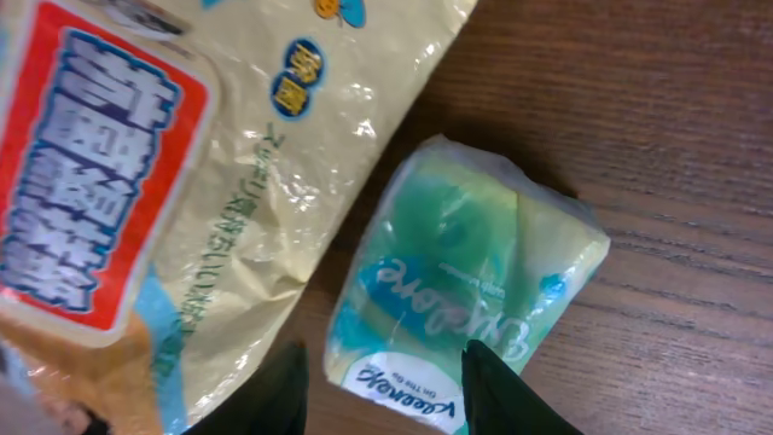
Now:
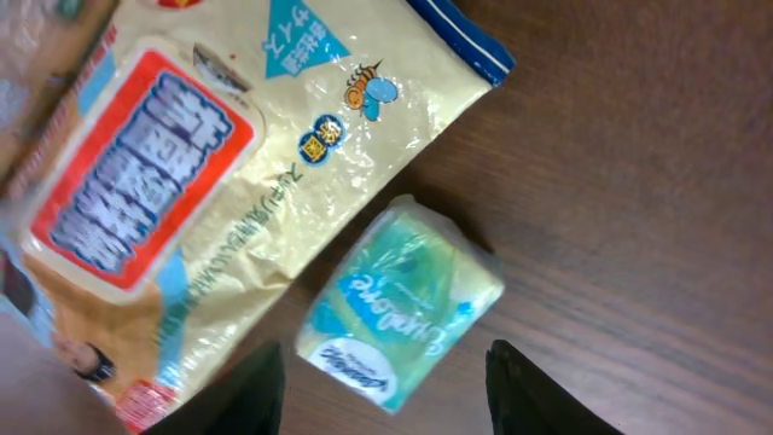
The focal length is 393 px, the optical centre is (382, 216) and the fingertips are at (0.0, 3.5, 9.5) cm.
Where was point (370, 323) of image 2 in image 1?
[414, 326]
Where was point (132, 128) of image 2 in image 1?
[52, 119]
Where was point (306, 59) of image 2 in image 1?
out of view
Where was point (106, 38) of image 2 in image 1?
out of view
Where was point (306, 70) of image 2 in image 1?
out of view
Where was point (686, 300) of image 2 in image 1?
out of view
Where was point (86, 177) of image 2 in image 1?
[15, 195]
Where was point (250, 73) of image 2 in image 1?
[181, 5]
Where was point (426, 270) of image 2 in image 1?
[482, 236]
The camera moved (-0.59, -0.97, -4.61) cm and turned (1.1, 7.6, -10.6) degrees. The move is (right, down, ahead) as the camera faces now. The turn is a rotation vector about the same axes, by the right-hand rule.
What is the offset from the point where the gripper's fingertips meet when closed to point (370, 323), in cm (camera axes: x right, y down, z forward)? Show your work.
Same point in image 1: (414, 326)
Lens distortion: small
With the camera's turn undone = (414, 326) rotated by (-1.1, -7.6, 10.6) degrees = (340, 334)
Disparity in x = 340 - 370 = -30 px
Pixels from centre = 340 - 382 = -42 px
Depth = (focal length * move right - pixels from centre * move ahead) / disparity = (393 * (-0.59) - (-42) * (-4.61)) / (-30) = (-231.87 - 193.62) / (-30) = -425.49 / (-30) = 14.2 cm
Right of the camera = (x - centre x) * depth / focal length = (370 - 382) * 14.2 / 393 = -0.4 cm
Down from the camera = (y - centre y) * depth / focal length = (323 - 216) * 14.2 / 393 = 3.9 cm
Offset = (right, down, depth) - fingertips = (-0.4, 3.9, 14.2) - (0.0, 3.5, 9.5) = (-0.4, 0.4, 4.7) cm
Would the fingertips close on that exact spot? no
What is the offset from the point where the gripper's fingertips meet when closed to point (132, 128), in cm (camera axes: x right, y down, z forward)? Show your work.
Same point in image 1: (52, 119)
Lens distortion: small
With the camera's turn undone = (52, 119) rotated by (-1.1, -7.6, 10.6) degrees = (-18, 43)
Disparity in x = -18 - 132 = -150 px
Pixels from centre = -18 - 382 = -400 px
Depth = (focal length * move right - pixels from centre * move ahead) / disparity = (393 * (-0.59) - (-400) * (-4.61)) / (-150) = (-231.87 - 1844) / (-150) = -2075.87 / (-150) = 13.8 cm
Right of the camera = (x - centre x) * depth / focal length = (132 - 382) * 13.8 / 393 = -8.8 cm
Down from the camera = (y - centre y) * depth / focal length = (128 - 216) * 13.8 / 393 = -3.1 cm
Offset = (right, down, depth) - fingertips = (-8.8, -3.1, 13.8) - (0.0, 3.5, 9.5) = (-8.8, -6.6, 4.3) cm
Would the fingertips close on that exact spot? no
